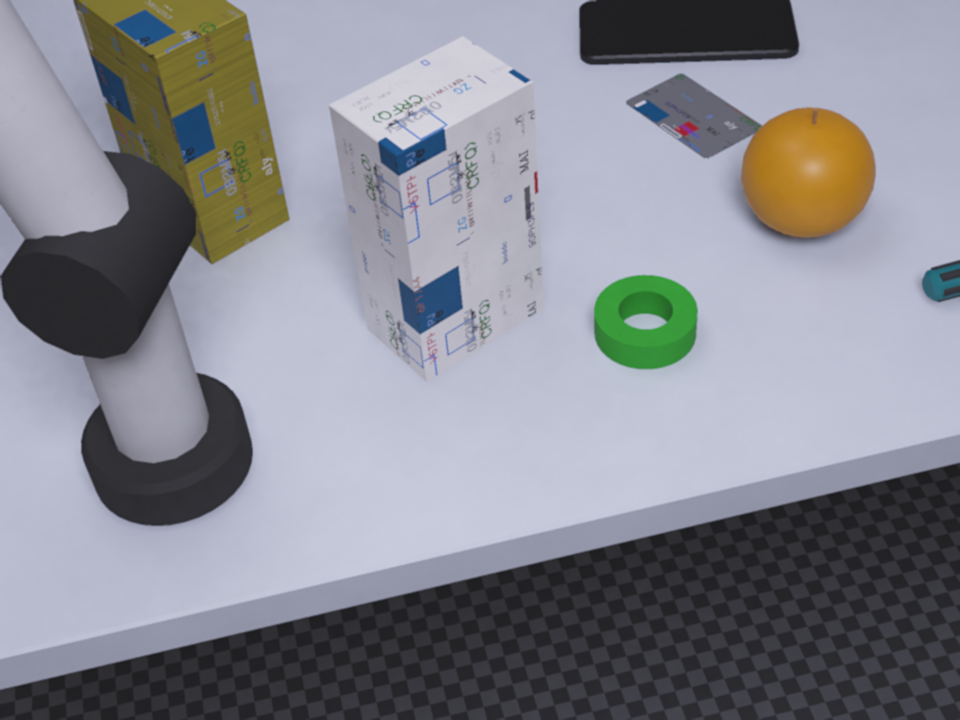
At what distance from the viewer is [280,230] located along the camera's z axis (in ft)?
3.076

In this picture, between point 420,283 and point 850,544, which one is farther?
point 850,544

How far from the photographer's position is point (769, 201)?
86.4 centimetres

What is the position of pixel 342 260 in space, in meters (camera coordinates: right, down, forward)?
(-0.088, -0.064, 0.913)

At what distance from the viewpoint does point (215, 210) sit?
895mm

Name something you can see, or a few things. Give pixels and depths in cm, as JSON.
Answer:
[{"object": "box", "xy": [443, 203], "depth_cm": 75.6}]

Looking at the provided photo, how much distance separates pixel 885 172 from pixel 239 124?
42.1 centimetres

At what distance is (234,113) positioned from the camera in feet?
2.833

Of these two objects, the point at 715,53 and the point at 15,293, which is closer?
the point at 15,293

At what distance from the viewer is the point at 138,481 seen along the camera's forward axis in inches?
29.52

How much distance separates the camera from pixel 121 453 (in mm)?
764

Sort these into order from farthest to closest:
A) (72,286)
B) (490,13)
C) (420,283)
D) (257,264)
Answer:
(490,13), (257,264), (420,283), (72,286)

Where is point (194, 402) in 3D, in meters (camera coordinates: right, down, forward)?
(-0.151, 0.022, 0.752)

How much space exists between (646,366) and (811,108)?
19.8cm

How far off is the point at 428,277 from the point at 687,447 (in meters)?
0.171

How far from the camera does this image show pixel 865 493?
1.740 m

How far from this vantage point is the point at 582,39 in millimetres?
1053

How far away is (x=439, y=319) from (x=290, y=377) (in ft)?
0.334
